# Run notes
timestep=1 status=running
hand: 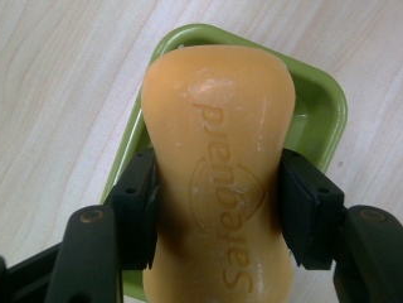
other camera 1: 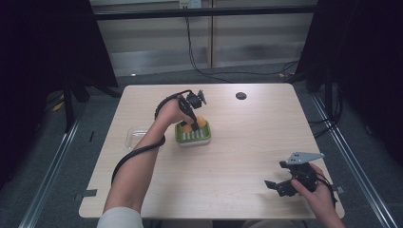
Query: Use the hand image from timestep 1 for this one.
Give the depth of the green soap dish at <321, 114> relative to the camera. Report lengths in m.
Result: 0.134 m
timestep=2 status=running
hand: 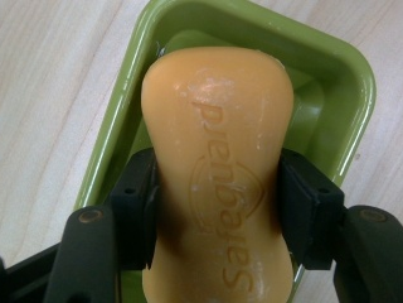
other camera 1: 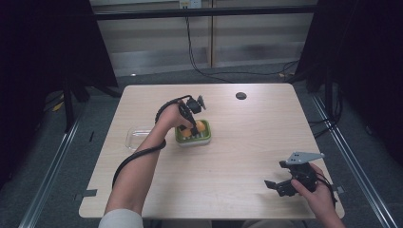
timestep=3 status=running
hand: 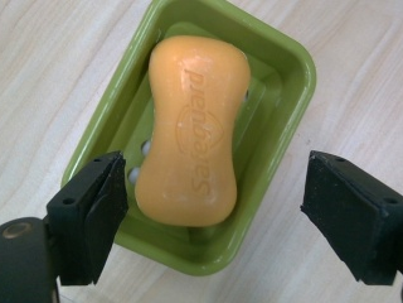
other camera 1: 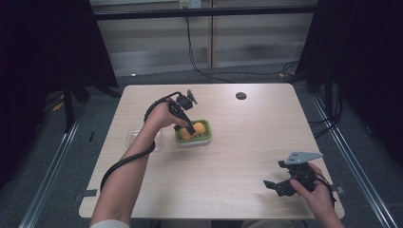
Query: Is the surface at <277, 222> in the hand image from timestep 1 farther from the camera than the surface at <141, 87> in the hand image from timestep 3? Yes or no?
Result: No
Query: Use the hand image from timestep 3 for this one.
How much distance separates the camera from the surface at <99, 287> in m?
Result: 0.160 m
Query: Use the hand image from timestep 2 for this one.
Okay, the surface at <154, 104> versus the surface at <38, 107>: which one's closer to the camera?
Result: The surface at <154, 104>
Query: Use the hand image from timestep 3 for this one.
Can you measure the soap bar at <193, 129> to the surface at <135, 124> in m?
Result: 0.042 m
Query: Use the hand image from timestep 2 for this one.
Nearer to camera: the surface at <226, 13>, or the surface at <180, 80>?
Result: The surface at <180, 80>
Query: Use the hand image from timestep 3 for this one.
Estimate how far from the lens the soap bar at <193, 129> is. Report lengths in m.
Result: 0.124 m
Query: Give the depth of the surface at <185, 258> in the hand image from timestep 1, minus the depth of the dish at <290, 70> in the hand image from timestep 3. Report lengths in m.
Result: -0.066 m
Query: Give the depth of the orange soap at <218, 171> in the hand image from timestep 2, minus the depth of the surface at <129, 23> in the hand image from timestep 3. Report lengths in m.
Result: -0.082 m
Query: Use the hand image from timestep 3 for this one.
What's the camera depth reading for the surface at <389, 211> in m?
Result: 0.066 m
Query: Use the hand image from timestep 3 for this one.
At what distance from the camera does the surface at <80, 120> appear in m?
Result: 0.155 m
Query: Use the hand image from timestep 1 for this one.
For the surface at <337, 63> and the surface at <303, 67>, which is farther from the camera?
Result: The surface at <337, 63>
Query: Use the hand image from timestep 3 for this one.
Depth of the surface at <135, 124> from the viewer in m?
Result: 0.150 m
